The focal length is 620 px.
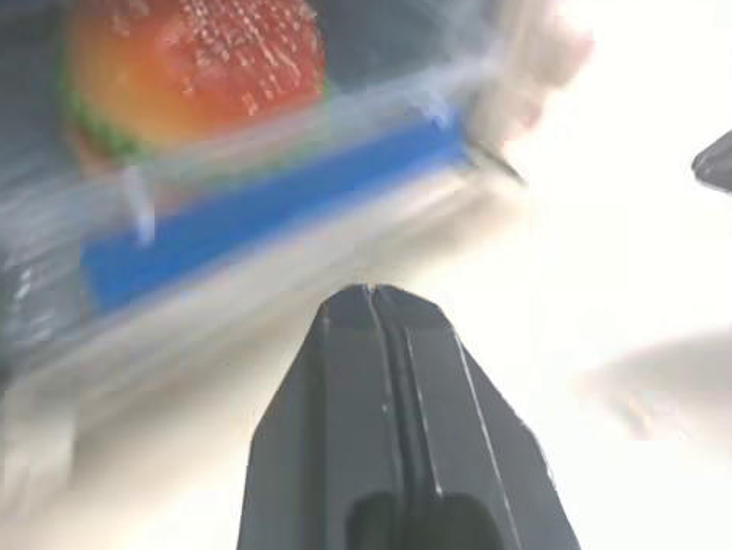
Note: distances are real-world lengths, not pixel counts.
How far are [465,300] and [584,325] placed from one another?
2.03 inches

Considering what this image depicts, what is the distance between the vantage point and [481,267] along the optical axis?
0.930 ft

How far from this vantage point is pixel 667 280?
0.962 ft

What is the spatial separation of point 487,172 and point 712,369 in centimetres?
13.8

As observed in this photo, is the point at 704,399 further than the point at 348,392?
Yes

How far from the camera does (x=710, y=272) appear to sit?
0.982 feet

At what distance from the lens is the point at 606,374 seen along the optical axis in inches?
9.92

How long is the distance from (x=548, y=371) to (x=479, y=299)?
4.2 centimetres

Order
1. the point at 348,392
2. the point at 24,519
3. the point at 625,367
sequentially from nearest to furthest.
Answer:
the point at 348,392, the point at 24,519, the point at 625,367

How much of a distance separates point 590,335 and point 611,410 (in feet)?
0.12

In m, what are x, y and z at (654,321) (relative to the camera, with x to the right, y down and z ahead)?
(0.125, 0.020, 0.274)

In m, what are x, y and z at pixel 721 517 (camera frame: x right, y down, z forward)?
(0.119, 0.081, 0.212)

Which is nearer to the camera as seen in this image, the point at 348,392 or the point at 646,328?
the point at 348,392

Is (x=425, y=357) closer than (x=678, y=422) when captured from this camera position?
Yes

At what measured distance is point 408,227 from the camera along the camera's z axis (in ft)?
0.93

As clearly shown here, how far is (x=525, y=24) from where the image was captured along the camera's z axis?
0.877 feet

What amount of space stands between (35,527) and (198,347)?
0.244 feet

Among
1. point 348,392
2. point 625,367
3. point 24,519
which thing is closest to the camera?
point 348,392

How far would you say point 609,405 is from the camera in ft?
0.79

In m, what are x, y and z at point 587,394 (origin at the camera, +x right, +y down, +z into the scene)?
(0.085, 0.046, 0.244)

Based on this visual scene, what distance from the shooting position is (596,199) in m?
0.33

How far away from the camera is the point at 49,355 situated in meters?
0.17

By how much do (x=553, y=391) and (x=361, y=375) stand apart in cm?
19.2
